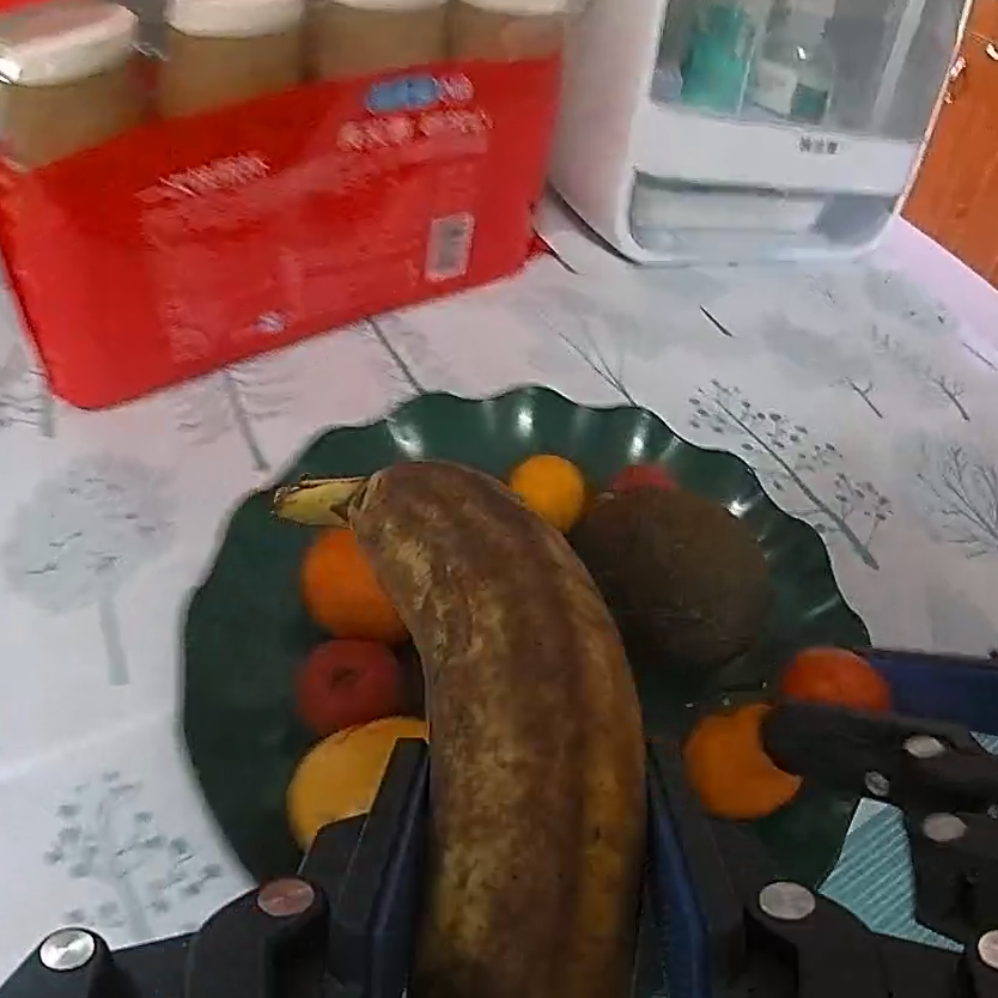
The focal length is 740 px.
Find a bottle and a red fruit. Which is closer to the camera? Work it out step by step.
Bottle: pixel (790, 85), depth ≈ 34.9 cm
Red fruit: pixel (351, 680), depth ≈ 21.9 cm
Comparison: 21.9 < 34.9
Closer to the camera: red fruit
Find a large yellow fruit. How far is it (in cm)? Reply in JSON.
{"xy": [338, 777], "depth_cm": 18.2}
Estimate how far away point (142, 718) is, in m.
0.234
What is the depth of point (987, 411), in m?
0.396
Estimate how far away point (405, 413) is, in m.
0.297
